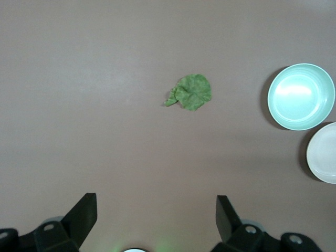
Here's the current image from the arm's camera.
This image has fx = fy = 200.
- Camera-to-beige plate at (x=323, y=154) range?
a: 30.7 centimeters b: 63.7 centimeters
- b: 63.7 centimeters
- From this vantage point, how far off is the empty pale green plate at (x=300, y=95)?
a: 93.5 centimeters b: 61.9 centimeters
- b: 61.9 centimeters
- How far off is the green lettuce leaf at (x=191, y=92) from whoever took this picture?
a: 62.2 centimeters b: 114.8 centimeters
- a: 62.2 centimeters
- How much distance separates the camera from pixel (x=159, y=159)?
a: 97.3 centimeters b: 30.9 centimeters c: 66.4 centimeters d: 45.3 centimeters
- c: 66.4 centimeters
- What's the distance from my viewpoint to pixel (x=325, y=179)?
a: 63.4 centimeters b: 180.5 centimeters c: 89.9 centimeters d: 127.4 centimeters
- a: 63.4 centimeters
